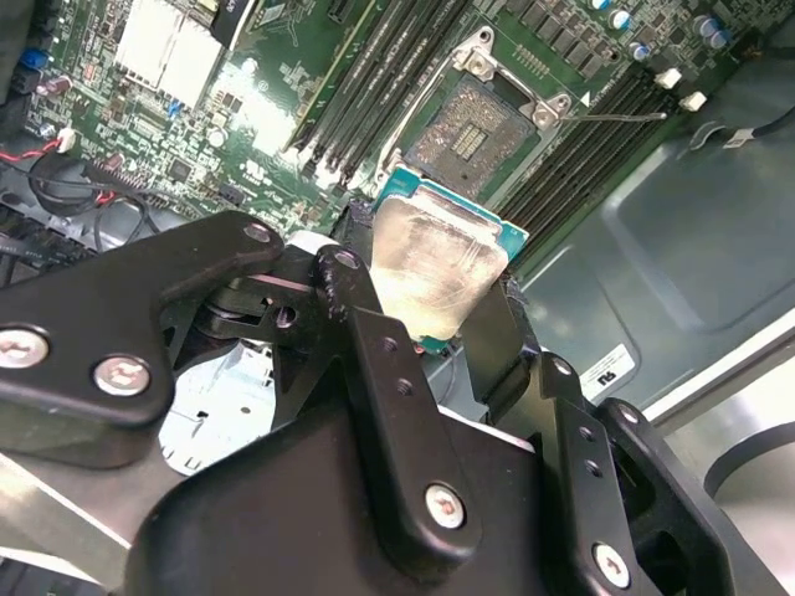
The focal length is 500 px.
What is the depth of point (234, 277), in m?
0.098
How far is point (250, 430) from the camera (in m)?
0.309
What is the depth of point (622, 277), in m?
0.258
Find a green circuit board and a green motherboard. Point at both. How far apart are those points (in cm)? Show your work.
Green circuit board: pixel (244, 137), depth ≈ 28.4 cm
Green motherboard: pixel (293, 121), depth ≈ 27.8 cm
Difference in the image plane ≈ 3.1 cm
Depth difference = 28.4 − 27.8 = 0.6 cm
Total distance = √(difference in the image plane² + depth difference²) = √(3.1² + 0.6²) = 3.2 cm
